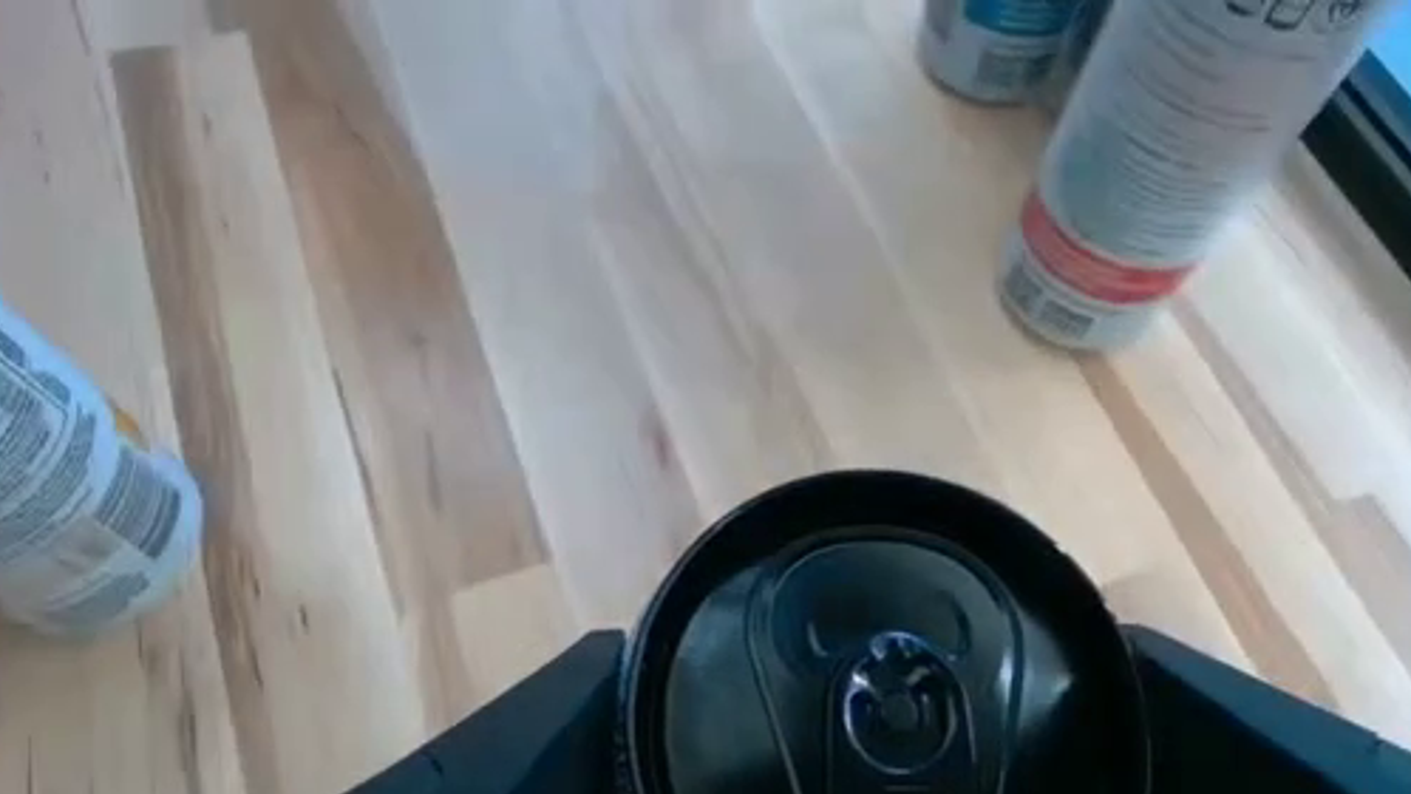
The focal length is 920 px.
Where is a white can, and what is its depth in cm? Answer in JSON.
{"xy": [1211, 75], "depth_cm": 20.4}
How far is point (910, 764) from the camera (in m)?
0.09
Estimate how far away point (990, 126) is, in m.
0.34
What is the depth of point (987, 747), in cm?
8.9
